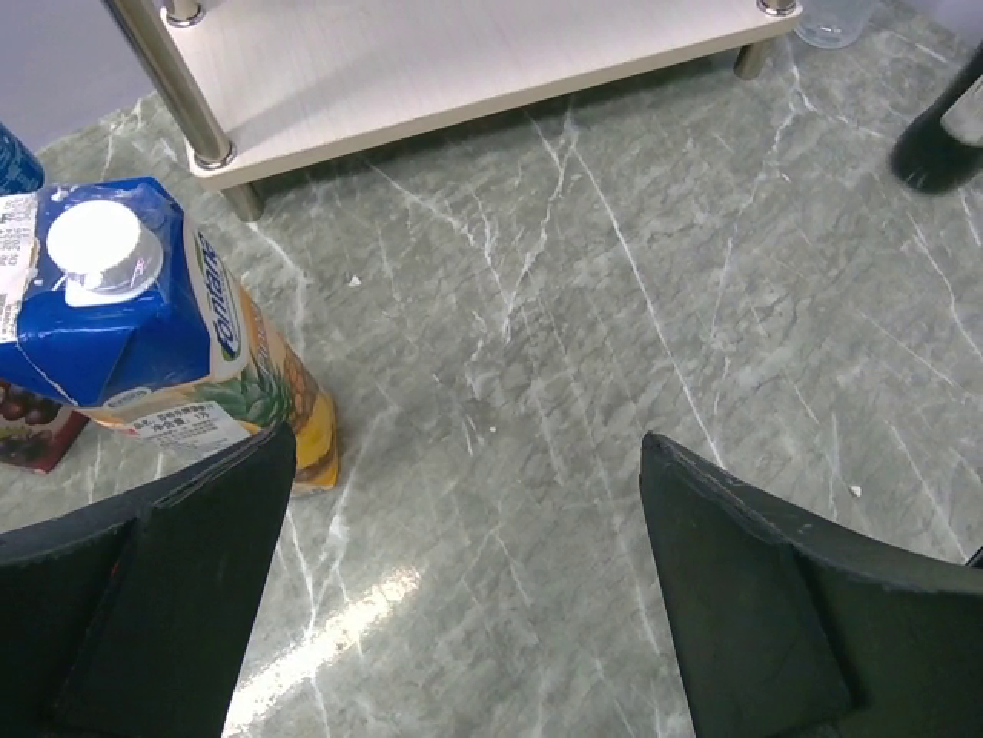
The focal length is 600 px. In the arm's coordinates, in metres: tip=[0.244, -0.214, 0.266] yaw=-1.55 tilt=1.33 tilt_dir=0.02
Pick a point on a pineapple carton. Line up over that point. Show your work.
Pineapple carton: pixel (128, 323)
Where the gripper would land: (479, 576)
Gap right in the image: about -0.114 m
Gap up in the image: about 0.048 m
Image right, in the arm's axes = (cos(yaw), sin(yaw)) = (cos(-1.55), sin(-1.55)) = (0.021, -1.000)
Image up, in the arm's axes = (-sin(yaw), cos(yaw)) = (1.000, 0.021)
Move = gap right * image right + gap up * image up = -0.114 * (0.021, -1.000) + 0.048 * (1.000, 0.021) = (0.046, 0.115) m
Goal = tip + move = (0.244, -0.214) + (0.046, 0.115) = (0.290, -0.099) m
Length of the move = sqrt(0.046^2 + 0.115^2) = 0.124 m
Already lined up (within 0.02 m)? 0.124 >= 0.02, so no
